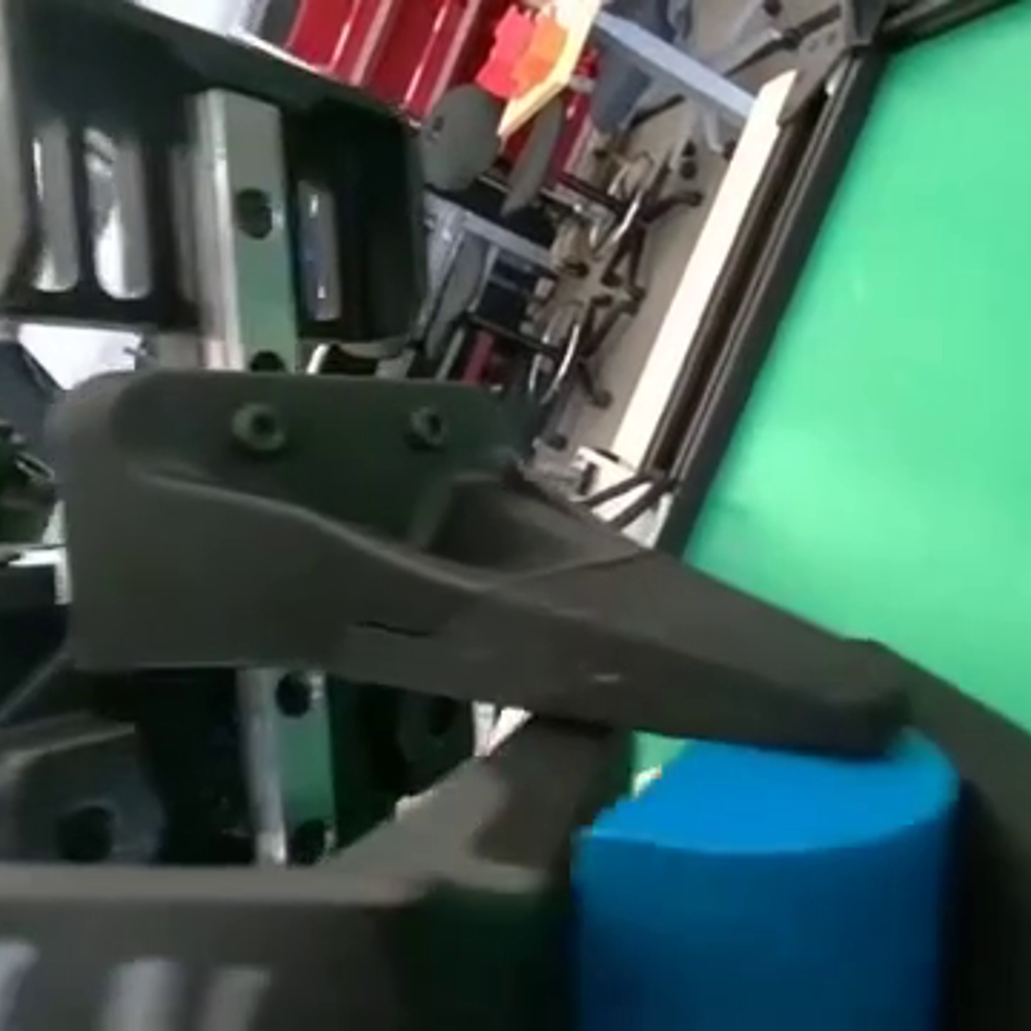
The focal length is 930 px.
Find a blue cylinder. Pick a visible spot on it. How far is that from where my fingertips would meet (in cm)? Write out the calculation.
Where the fingertips would meet: pixel (730, 677), depth: about 10.9 cm
Blue cylinder: pixel (768, 857), depth: about 5.9 cm
Forward = object depth - fingertip depth = 5.9 - 10.9 = -5.0 cm
Right of the fingertips: about -0.2 cm
Down from the fingertips: about 0.3 cm
Total distance = sqrt(forward^2 + right^2 + down^2) = sqrt((-5.0)^2 + (-0.2)^2 + 0.3^2) = 5.0 cm
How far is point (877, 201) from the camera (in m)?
0.472
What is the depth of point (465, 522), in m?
0.112
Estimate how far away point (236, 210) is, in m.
0.119
